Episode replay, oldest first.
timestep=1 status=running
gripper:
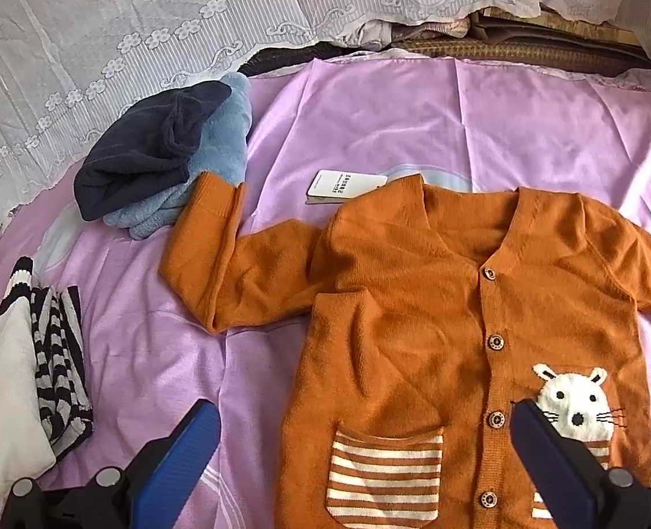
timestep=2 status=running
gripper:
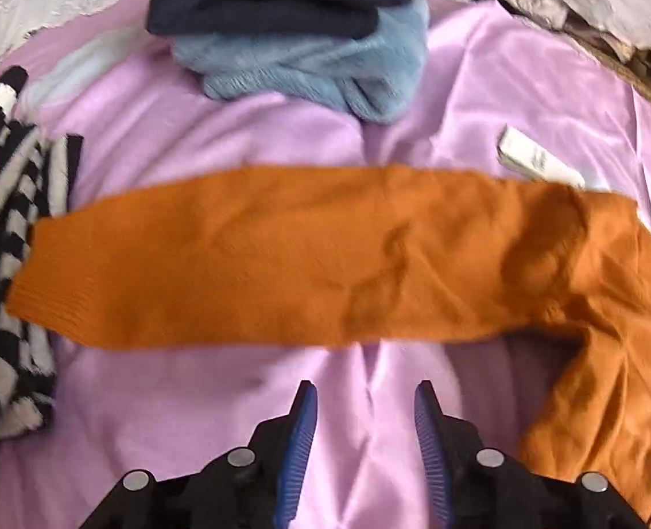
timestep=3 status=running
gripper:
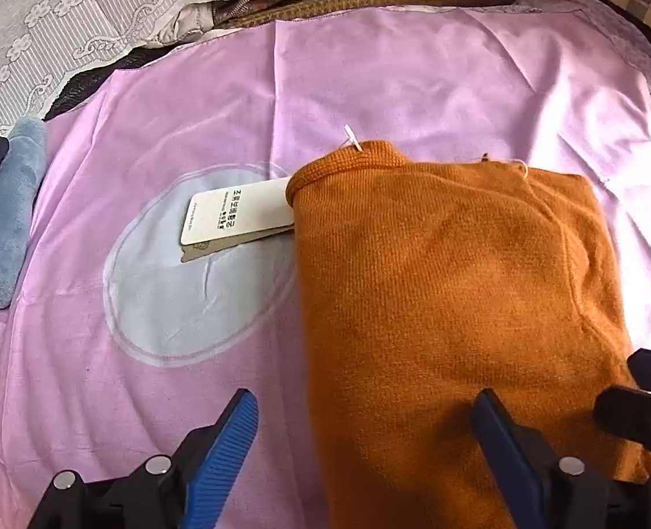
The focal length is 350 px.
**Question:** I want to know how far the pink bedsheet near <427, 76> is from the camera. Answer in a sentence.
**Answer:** The estimated depth of the pink bedsheet near <427, 76> from the camera is 299 millimetres.

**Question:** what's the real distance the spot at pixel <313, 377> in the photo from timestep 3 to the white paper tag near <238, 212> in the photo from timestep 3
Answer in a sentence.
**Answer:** The spot at pixel <313, 377> in the photo from timestep 3 and the white paper tag near <238, 212> in the photo from timestep 3 sit about 135 millimetres from each other.

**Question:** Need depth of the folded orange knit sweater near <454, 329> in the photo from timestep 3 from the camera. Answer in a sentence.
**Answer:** The folded orange knit sweater near <454, 329> in the photo from timestep 3 has a depth from the camera of 120 millimetres.

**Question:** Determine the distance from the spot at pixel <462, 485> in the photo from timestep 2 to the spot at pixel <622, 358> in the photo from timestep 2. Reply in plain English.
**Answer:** Straight-line distance, the spot at pixel <462, 485> in the photo from timestep 2 to the spot at pixel <622, 358> in the photo from timestep 2: 133 millimetres.

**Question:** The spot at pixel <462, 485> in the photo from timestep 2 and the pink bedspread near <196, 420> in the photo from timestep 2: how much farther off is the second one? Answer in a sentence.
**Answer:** The front-to-back separation from the spot at pixel <462, 485> in the photo from timestep 2 back to the pink bedspread near <196, 420> in the photo from timestep 2 is 63 millimetres.

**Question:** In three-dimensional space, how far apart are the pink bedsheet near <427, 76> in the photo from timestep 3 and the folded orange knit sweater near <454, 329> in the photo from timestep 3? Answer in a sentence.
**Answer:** In the real scene, the pink bedsheet near <427, 76> in the photo from timestep 3 and the folded orange knit sweater near <454, 329> in the photo from timestep 3 are separated by 280 millimetres, point to point.

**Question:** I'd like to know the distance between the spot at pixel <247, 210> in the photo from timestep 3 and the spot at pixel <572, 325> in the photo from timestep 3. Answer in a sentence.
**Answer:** The segment joining the spot at pixel <247, 210> in the photo from timestep 3 and the spot at pixel <572, 325> in the photo from timestep 3 has a length of 198 millimetres.

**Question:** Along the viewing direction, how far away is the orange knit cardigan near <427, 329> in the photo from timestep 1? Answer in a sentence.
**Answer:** The distance from the camera to the orange knit cardigan near <427, 329> in the photo from timestep 1 is 253 millimetres.

